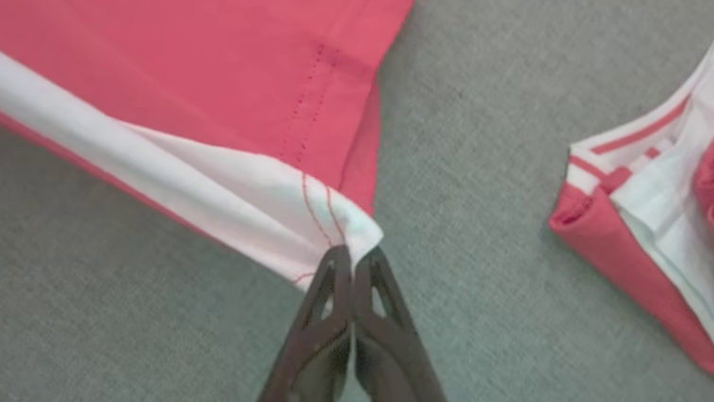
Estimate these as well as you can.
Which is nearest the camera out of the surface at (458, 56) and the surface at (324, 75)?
The surface at (324, 75).
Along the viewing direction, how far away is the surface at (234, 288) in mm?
159 millimeters.
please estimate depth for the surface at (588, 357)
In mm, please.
170 millimeters.
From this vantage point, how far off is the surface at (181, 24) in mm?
152 millimeters.
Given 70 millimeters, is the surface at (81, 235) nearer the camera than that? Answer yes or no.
No.
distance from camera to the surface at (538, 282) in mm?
171 millimeters.
